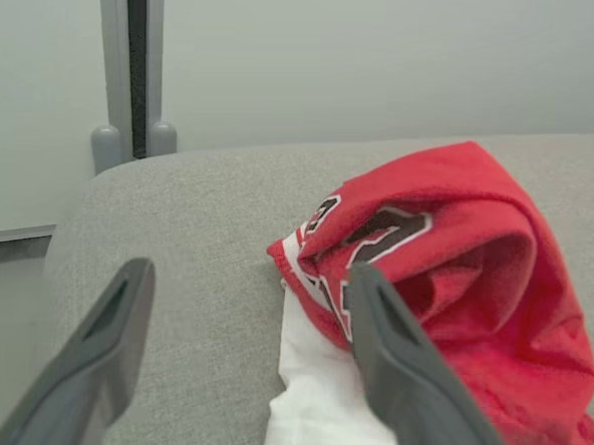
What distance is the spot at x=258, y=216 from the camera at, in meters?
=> 0.357 m
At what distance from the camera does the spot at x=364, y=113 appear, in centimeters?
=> 83.6 cm
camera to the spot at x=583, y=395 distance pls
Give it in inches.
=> 8.6 in
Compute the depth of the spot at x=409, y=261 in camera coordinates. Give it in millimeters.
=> 198 mm
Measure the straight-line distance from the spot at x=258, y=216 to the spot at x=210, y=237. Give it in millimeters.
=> 41 mm
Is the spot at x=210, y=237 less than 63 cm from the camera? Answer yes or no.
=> Yes
